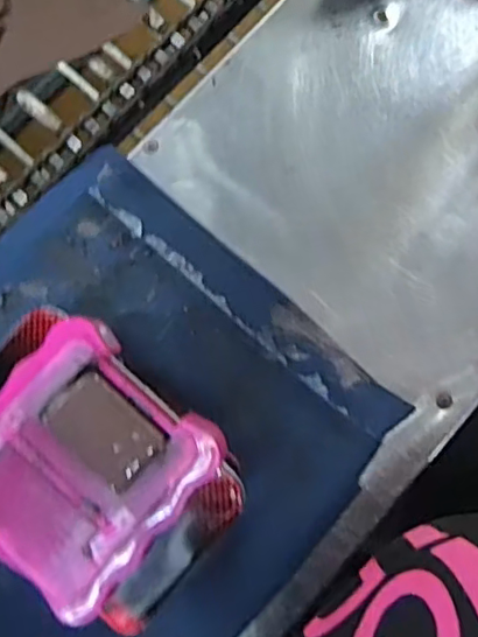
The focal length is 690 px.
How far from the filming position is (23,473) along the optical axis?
0.345m

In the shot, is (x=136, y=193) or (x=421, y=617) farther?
(x=136, y=193)

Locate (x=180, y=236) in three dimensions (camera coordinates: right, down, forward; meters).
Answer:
(-0.041, -0.059, 0.485)

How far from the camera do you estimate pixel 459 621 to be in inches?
10.94

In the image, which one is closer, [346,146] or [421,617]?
[421,617]

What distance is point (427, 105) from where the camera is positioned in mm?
493

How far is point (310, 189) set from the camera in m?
0.489

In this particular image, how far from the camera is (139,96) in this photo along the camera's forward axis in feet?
1.701

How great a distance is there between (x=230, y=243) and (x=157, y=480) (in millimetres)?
195

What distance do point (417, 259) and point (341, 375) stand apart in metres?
0.099

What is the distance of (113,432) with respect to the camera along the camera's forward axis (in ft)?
1.142

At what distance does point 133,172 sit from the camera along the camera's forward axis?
1.611 feet

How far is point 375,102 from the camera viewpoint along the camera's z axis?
494mm

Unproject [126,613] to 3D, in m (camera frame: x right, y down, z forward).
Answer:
(-0.056, 0.146, 0.367)

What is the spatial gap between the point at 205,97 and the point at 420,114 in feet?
0.523

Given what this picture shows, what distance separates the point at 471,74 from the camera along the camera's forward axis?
0.494 metres

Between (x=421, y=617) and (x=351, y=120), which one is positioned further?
(x=351, y=120)

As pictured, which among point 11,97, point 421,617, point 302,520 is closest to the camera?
point 421,617

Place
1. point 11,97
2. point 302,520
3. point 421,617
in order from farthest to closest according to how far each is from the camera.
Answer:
point 11,97, point 302,520, point 421,617

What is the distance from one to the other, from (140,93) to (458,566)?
1.281 feet

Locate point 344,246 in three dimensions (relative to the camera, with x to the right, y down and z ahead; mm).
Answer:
(75, -52, 487)

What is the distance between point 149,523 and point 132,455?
0.033m

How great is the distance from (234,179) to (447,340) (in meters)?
0.188
